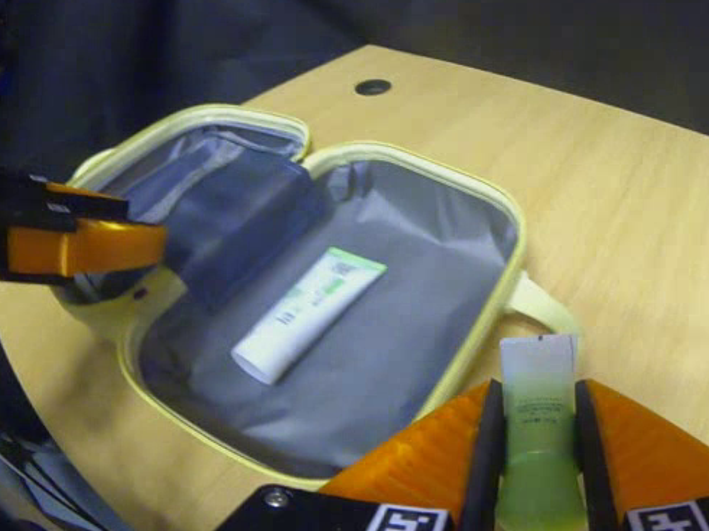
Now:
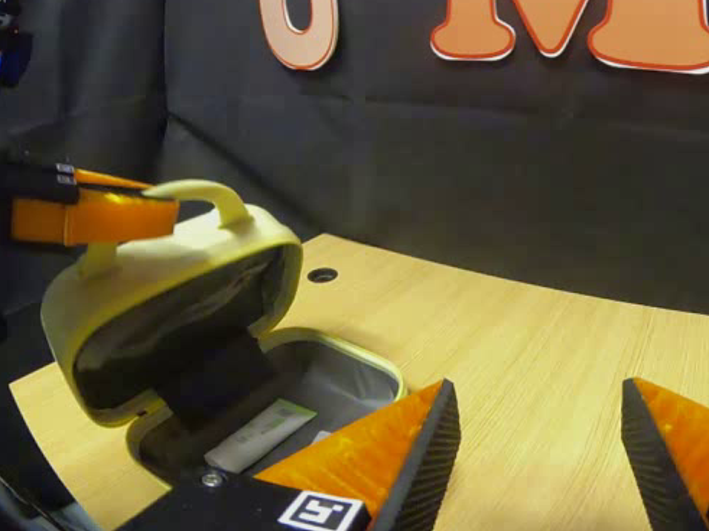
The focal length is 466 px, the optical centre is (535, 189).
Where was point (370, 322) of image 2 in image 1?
[438, 141]
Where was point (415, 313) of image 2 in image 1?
[497, 133]
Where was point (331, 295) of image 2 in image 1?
[385, 110]
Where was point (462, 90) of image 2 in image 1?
out of view
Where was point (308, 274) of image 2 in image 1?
[355, 88]
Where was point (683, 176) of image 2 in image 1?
out of view
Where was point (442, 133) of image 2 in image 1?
out of view
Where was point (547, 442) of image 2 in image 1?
[680, 298]
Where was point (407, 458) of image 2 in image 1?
on the gripper
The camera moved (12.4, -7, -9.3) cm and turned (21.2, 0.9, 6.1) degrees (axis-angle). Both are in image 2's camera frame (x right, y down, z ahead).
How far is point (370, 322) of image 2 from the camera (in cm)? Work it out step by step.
Match in image 1: (438, 141)
Lens distortion: too large to triangulate
Depth by eye: about 62.0 cm
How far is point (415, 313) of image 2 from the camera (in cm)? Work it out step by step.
Match in image 1: (497, 133)
Lens distortion: too large to triangulate
Depth by eye: about 64.8 cm
